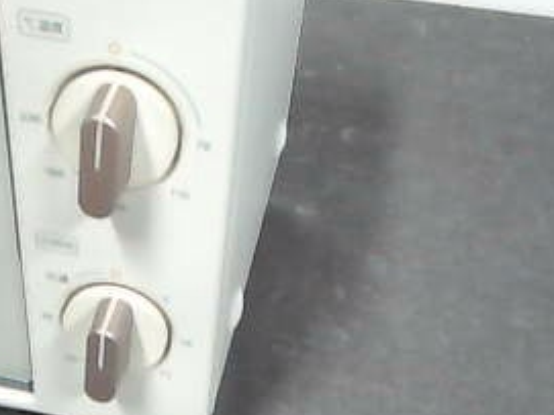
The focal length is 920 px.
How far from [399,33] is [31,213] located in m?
0.449

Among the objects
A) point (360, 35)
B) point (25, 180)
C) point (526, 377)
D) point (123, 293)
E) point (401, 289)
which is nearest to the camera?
point (25, 180)

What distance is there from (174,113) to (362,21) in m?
0.460

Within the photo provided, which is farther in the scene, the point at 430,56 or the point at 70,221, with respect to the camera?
the point at 430,56

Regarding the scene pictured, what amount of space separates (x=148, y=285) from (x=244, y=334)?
0.137 m

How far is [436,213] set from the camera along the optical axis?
0.507 meters

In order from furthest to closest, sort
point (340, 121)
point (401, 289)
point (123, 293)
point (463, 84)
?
point (463, 84)
point (340, 121)
point (401, 289)
point (123, 293)

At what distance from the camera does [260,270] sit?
452 millimetres

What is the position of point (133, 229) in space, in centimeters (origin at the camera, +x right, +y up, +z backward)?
(-4.2, -0.6, -27.1)

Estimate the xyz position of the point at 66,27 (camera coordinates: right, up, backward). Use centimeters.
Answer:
(-5.3, 4.6, -23.6)

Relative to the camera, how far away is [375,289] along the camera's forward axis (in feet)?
1.477

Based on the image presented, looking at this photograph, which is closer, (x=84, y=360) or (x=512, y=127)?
(x=84, y=360)

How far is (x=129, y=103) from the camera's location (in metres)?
0.241

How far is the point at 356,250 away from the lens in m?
0.473

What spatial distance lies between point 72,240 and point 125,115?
0.056 metres

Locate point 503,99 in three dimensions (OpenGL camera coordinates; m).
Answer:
(0.140, 0.066, -0.615)

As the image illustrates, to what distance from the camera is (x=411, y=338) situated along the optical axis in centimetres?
42.5

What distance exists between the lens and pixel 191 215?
0.873ft

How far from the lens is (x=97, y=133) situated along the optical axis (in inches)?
9.13

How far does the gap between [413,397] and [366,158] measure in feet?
0.601

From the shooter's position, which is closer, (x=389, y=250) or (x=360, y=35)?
(x=389, y=250)

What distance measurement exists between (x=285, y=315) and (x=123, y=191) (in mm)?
183

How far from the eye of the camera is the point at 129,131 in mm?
242
